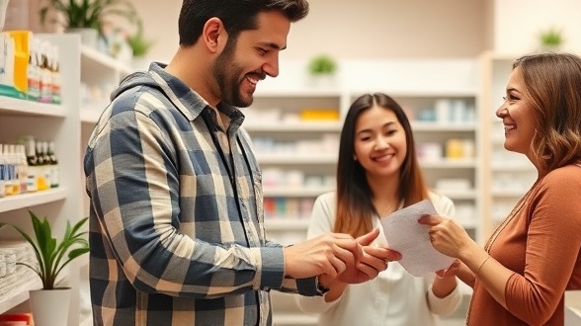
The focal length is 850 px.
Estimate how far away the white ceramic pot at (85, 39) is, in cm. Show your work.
Edge pixels: (65, 32), (98, 37)
True span ≈ 20.1 cm
Apparent span = sqrt((98 - 65)^2 + (37 - 32)^2) = 33 px
Depth = focal length * true span / apparent span = 850 * 20.1 / 33 = 517.7 cm
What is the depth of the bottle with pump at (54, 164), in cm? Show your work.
Edge pixels: (51, 141), (54, 187)
True span ≈ 21.0 cm
Apparent span = sqrt((54 - 51)^2 + (187 - 141)^2) = 46 px
Depth = focal length * true span / apparent span = 850 * 21.0 / 46 = 388.0 cm
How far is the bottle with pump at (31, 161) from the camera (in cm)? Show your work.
Edge pixels: (30, 136), (32, 191)
True span ≈ 22.9 cm
Apparent span = sqrt((32 - 30)^2 + (191 - 136)^2) = 55 px
Depth = focal length * true span / apparent span = 850 * 22.9 / 55 = 353.9 cm
